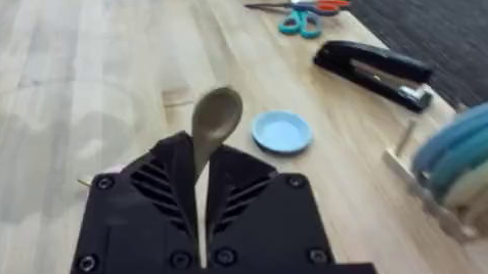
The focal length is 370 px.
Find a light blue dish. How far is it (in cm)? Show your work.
Pixel: (281, 133)
Edges: (251, 132), (311, 132)
Apparent size = 311 − 251 = 60 px
Real size ≈ 7.9 cm
Distance from the camera = focal length × real size ÷ apparent size = 370 × 7.9 ÷ 60 = 48.7 cm
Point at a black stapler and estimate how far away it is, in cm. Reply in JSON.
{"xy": [375, 74], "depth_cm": 56.0}
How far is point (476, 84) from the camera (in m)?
1.999
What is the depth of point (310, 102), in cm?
55.3
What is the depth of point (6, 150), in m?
0.504
